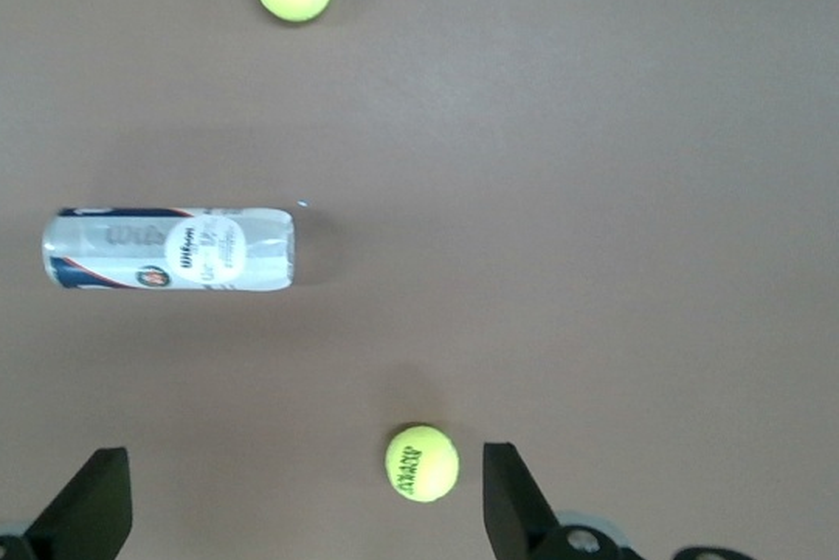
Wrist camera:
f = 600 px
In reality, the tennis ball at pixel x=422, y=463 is 6.9 centimeters wide.
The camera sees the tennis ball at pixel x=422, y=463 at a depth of 55.3 centimeters.
